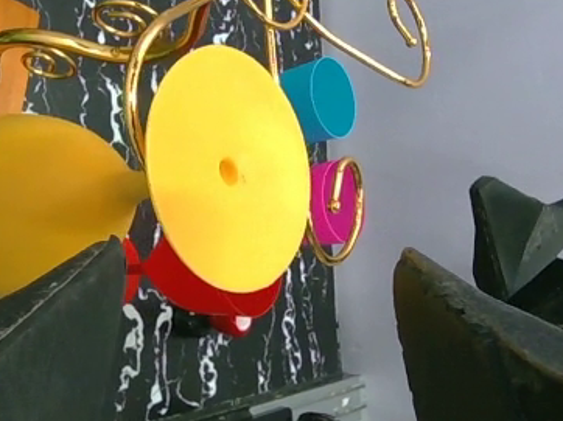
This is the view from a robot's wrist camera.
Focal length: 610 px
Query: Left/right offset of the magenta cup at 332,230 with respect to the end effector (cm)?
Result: right by 6.2 centimetres
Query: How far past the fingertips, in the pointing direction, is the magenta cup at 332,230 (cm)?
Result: 24.6 centimetres
